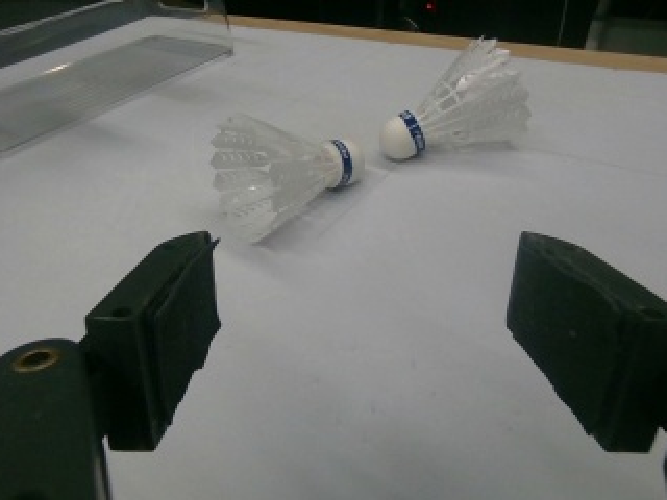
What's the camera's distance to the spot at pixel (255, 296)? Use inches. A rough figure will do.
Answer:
8in.
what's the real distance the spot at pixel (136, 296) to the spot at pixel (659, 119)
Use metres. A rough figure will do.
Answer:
0.34m.
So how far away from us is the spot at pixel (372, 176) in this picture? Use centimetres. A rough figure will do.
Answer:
27cm.
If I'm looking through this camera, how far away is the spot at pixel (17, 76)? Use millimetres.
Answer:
310mm.
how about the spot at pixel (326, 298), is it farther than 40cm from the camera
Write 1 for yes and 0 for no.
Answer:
0
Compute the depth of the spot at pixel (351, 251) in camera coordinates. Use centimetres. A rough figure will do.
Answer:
22cm.
